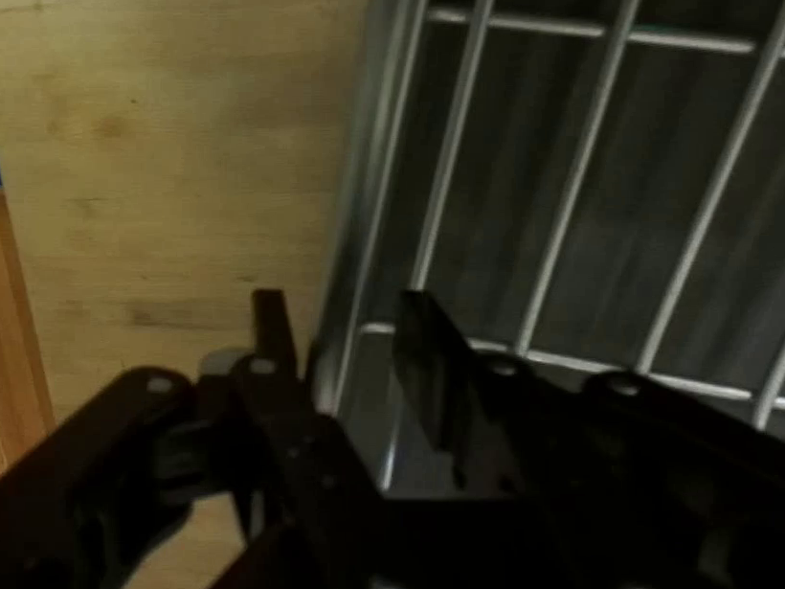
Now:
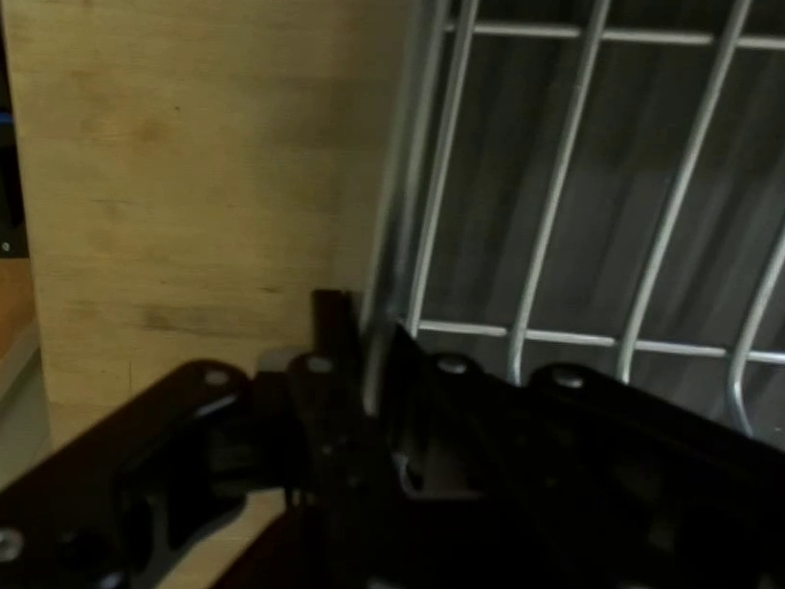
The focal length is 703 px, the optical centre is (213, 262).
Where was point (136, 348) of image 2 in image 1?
[126, 346]
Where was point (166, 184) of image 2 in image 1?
[133, 178]
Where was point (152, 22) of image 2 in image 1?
[100, 19]
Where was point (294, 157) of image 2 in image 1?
[252, 140]
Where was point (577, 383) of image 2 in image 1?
on the gripper
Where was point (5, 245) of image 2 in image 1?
hidden
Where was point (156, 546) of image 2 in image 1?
on the gripper
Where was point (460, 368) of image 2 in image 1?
on the gripper
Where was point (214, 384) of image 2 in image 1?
on the gripper
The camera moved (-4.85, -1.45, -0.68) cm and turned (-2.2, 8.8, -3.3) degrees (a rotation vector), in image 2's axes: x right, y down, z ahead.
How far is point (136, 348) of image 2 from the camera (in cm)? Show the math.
In image 1: (126, 346)
Lens distortion: small
Corrected for the turn = (126, 346) rotated by (2.2, -8.8, 3.3) degrees = (10, 312)
Disparity in x = 10 − 136 = -126 px
Pixels from centre = 10 − 213 = -203 px
Depth = (focal length × move right − pixels from centre × move ahead) ÷ disparity = (703 × (-4.85) − (-203) × (-0.68)) ÷ (-126) = (-3409.55 − 138.04) ÷ (-126) = -3547.59 ÷ (-126) = 28.2 cm
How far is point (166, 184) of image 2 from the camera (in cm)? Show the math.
In image 1: (133, 178)
Lens distortion: small
Corrected for the turn = (133, 178) rotated by (2.2, -8.8, 3.3) degrees = (26, 140)
Disparity in x = 26 − 166 = -140 px
Pixels from centre = 26 − 213 = -187 px
Depth = (focal length × move right − pixels from centre × move ahead) ÷ disparity = (703 × (-4.85) − (-187) × (-0.68)) ÷ (-140) = (-3409.55 − 127.16) ÷ (-140) = -3536.71 ÷ (-140) = 25.3 cm
